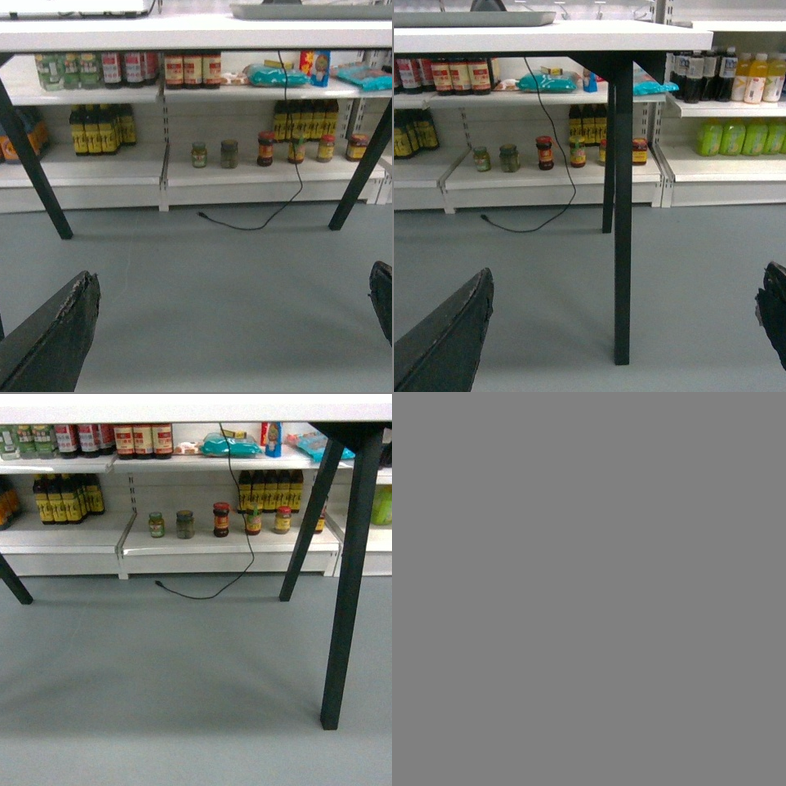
Where along the depth axis is point x=261, y=75, counting from the camera? Answer: I'd say 1.27 m.
Let me know the depth of point x=242, y=95. Answer: About 1.24 m.
Can you tell if point x=25, y=331 is closer to the camera than point x=360, y=147? Reply YES or NO. Answer: YES
Roughly how much farther back than point x=366, y=85 is point x=295, y=127? Answer: Estimated 0.38 m.
Distance from camera to point x=258, y=64: does it exceed 3 m? Reply YES or NO. Answer: NO
